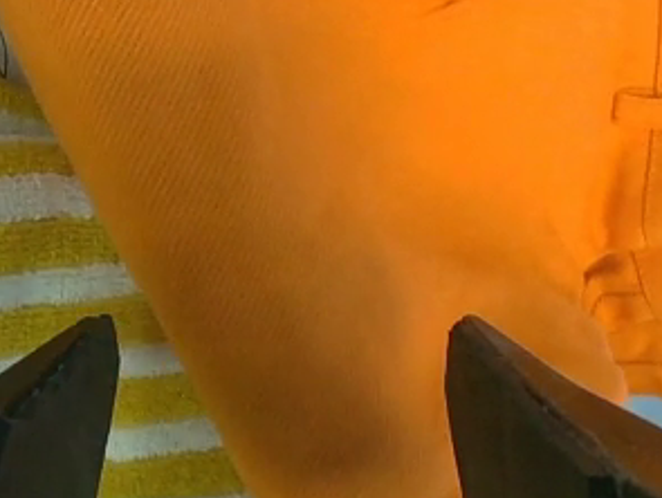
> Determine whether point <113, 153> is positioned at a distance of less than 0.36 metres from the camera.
yep
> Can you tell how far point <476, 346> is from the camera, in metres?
approximately 0.130 metres
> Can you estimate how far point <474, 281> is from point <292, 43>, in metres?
approximately 0.076 metres
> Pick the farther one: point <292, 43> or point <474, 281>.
point <474, 281>
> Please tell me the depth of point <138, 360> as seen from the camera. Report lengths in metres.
approximately 0.170 metres
